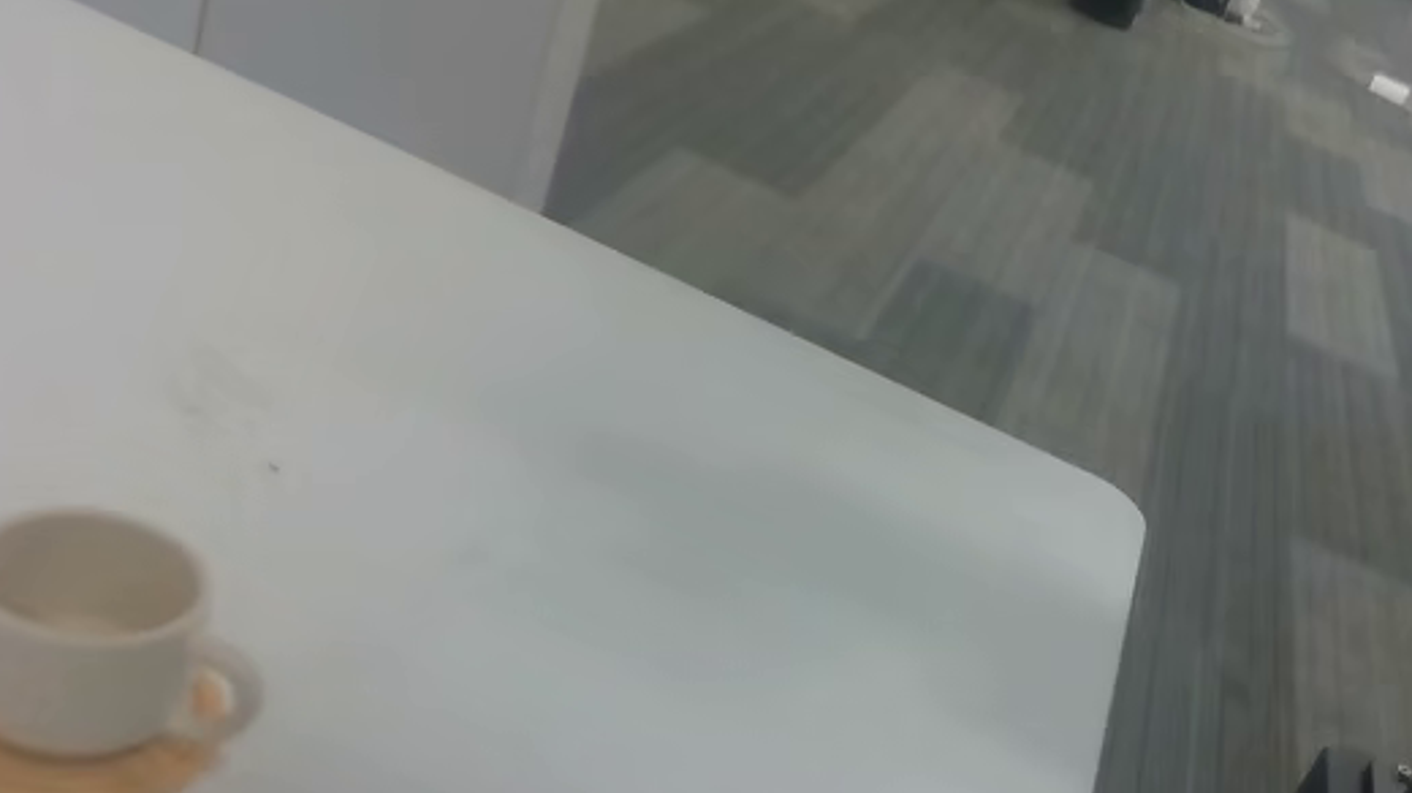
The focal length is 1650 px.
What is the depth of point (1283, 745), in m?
1.896
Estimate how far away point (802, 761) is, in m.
0.494
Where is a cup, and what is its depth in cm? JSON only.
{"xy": [80, 647], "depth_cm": 38.3}
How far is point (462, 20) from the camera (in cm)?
133.7
